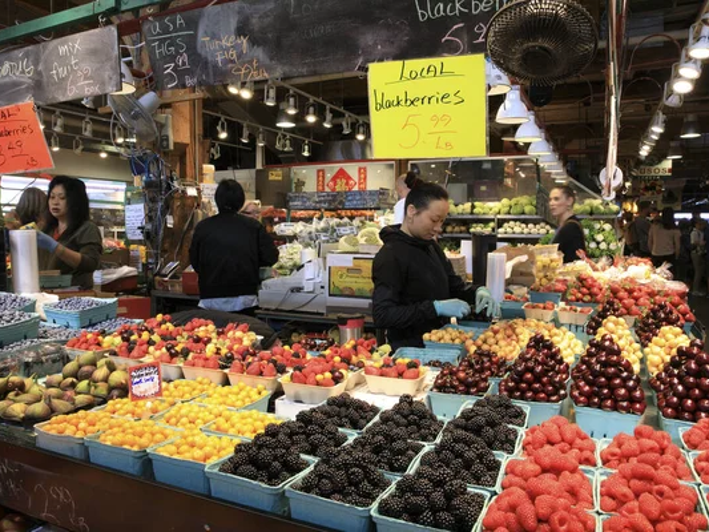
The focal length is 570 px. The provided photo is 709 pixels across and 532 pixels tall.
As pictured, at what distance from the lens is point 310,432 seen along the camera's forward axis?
192 cm

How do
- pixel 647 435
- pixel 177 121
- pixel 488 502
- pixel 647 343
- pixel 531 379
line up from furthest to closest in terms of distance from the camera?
pixel 177 121 → pixel 647 343 → pixel 531 379 → pixel 647 435 → pixel 488 502

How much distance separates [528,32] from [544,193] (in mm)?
9129

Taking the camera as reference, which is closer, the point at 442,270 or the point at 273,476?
the point at 273,476

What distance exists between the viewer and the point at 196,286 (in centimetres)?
606

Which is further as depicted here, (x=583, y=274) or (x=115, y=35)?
(x=583, y=274)

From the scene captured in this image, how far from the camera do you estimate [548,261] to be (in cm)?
505

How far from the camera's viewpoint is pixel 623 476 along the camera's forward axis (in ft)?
5.19

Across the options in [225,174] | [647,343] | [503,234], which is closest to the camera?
[647,343]

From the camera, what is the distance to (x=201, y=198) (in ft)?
24.6

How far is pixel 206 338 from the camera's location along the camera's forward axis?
315cm

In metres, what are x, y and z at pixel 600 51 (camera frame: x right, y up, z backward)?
(3.56, 3.11, -8.25)

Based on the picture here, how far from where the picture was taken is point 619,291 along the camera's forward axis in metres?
3.95

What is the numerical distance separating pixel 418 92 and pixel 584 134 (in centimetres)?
1718

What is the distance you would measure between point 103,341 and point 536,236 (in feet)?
27.3

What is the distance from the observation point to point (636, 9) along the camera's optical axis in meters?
7.33

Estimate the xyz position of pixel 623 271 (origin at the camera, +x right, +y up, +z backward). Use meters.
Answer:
(2.26, -0.05, -4.80)

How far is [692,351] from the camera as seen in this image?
7.21 ft

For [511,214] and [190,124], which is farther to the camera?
[511,214]

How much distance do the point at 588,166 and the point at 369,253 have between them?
20861 mm

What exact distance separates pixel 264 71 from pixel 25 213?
3003 mm

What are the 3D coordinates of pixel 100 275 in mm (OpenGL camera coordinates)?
(-2759, -108, -6137)

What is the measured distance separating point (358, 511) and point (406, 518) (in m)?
0.13
